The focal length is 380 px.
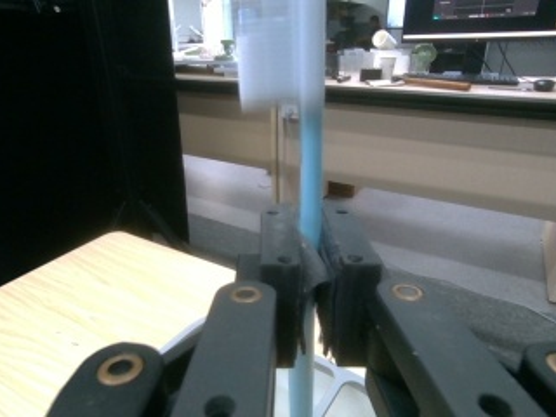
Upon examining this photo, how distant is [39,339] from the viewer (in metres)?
0.418

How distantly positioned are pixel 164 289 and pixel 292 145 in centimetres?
127.8

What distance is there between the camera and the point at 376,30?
193.8 centimetres

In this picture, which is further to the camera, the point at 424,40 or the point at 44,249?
the point at 424,40

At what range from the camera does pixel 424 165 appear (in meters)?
1.492

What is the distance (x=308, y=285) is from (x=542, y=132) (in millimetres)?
1485

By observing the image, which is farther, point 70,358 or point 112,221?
point 112,221

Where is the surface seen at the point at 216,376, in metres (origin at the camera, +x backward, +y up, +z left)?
(-0.051, -0.023, 0.008)

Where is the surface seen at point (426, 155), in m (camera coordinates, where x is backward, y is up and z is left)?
(-1.474, 0.206, -0.574)

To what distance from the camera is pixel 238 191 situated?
2449mm

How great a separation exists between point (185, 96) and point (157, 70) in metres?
0.632

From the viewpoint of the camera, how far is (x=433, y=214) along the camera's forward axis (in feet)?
7.070

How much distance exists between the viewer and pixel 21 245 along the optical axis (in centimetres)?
120.0

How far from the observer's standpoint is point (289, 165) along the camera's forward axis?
1.750m

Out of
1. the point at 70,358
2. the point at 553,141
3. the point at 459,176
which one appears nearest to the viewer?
the point at 70,358

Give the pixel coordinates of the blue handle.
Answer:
[310,157]

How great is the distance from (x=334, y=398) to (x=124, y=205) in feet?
4.734

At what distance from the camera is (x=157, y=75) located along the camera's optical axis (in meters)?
1.268
